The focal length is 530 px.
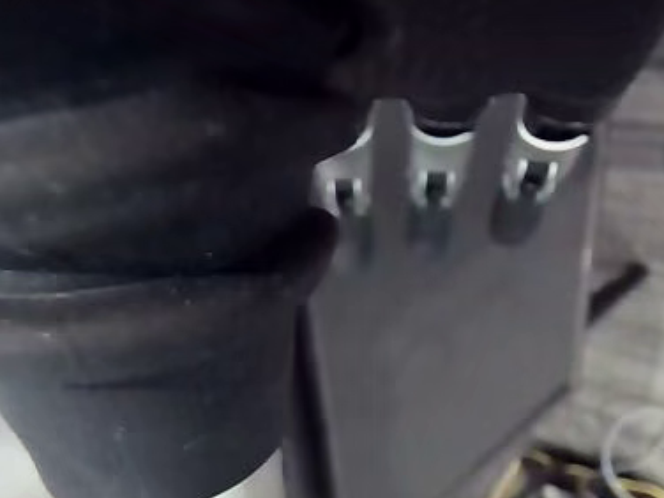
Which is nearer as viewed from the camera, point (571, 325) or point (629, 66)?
point (629, 66)

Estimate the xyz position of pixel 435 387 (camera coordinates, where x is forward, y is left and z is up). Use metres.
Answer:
(0.359, -0.073, -0.098)

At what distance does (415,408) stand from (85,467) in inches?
12.24

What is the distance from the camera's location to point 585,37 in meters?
0.076

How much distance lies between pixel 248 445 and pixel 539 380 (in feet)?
1.482

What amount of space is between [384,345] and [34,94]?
0.930 feet

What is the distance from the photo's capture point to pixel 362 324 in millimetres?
299

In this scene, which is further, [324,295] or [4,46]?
[324,295]

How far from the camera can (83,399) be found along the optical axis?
0.058 meters

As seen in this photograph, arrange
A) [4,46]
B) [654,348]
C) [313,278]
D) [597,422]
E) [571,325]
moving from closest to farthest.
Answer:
[4,46]
[313,278]
[571,325]
[654,348]
[597,422]

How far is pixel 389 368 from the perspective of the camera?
32.4 cm

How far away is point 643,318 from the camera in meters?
0.661

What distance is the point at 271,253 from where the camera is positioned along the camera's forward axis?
0.209ft

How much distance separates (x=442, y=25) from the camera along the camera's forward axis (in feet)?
0.231

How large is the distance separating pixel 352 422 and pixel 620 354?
555 millimetres

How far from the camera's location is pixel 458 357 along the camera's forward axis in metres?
0.369

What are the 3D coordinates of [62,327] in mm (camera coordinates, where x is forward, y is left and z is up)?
(54, 26, -8)

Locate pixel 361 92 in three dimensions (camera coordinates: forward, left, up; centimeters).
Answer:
(6.7, -0.4, 1.9)

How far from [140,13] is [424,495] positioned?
406 mm

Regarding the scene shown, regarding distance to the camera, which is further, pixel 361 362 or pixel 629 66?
pixel 361 362

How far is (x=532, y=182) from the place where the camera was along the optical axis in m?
0.162

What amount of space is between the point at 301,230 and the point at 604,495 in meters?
0.884

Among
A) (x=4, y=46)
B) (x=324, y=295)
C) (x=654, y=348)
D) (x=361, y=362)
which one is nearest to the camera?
(x=4, y=46)
